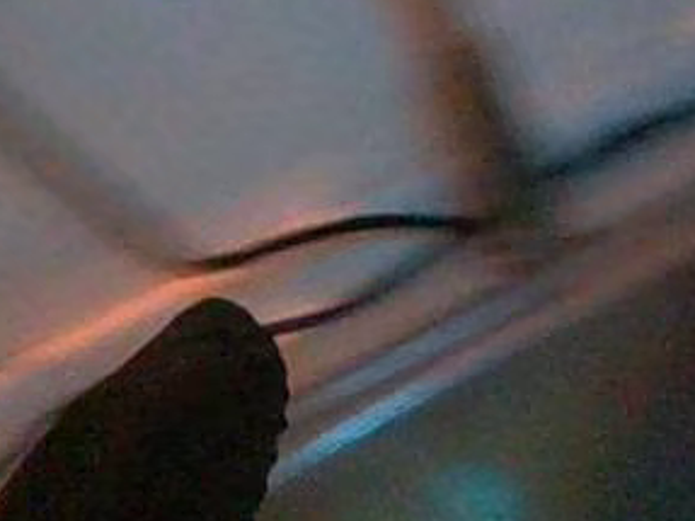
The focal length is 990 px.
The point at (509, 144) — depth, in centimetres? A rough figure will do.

41 cm

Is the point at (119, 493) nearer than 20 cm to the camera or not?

yes

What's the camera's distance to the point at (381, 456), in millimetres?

343 mm

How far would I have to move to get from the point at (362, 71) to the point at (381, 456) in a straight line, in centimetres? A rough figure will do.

15 cm

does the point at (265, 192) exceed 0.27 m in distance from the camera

yes

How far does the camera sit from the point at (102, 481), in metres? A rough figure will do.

0.07 m

